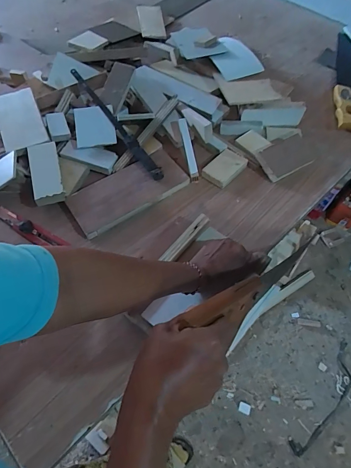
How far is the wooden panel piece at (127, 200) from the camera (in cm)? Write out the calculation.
Endpoints: (76, 221), (177, 164)
Real span ≈ 21.0 cm
Span in pixels = √((177 - 76)² + (221 - 164)²) = 116 px
Focal length ≈ 320 px
Distance from the camera = focal length × real span / span in pixels = 320 × 21.0 / 116 = 57.9 cm
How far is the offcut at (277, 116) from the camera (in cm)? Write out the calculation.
Endpoints: (241, 114), (304, 114)
Real span ≈ 12.9 cm
Span in pixels = 304 - 241 = 63 px
Distance from the camera = focal length × real span / span in pixels = 320 × 12.9 / 63 = 65.5 cm
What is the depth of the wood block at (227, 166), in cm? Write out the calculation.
Endpoints: (209, 182), (239, 154)
Real span ≈ 7.7 cm
Span in pixels = √((239 - 209)² + (182 - 154)²) = 41 px
Distance from the camera = focal length × real span / span in pixels = 320 × 7.7 / 41 = 60.1 cm
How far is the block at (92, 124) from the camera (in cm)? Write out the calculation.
Endpoints: (75, 130), (115, 130)
Real span ≈ 8.2 cm
Span in pixels = 115 - 75 = 40 px
Distance from the camera = focal length × real span / span in pixels = 320 × 8.2 / 40 = 65.6 cm
